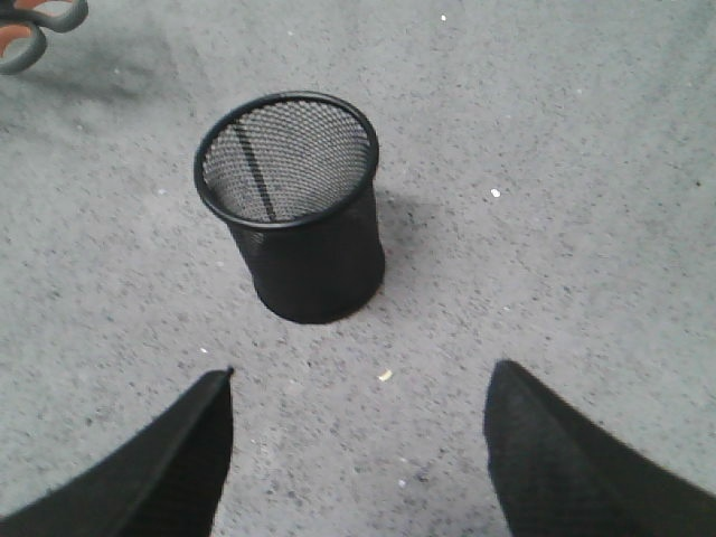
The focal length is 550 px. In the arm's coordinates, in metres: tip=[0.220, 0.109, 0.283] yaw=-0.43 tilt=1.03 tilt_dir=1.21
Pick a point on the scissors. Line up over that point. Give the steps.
Scissors: pixel (20, 17)
Spot straight below the gripper: below the image
Offset right in the image ~ -0.237 m
Offset up in the image ~ 0.326 m
Image right, in the arm's axes = (cos(yaw), sin(yaw)) = (cos(-0.43), sin(-0.43)) = (0.909, -0.417)
Image up, in the arm's axes = (-sin(yaw), cos(yaw)) = (0.417, 0.909)
Move = offset right * image right + offset up * image up = -0.237 * (0.909, -0.417) + 0.326 * (0.417, 0.909) = (-0.079, 0.395) m
New position = tip + move = (0.220, 0.109) + (-0.079, 0.395) = (0.141, 0.504) m
Length of the move = sqrt((-0.079)**2 + 0.395**2) = 0.403 m
Already lined up (within 0.02 m)? 0.403 >= 0.02, so no
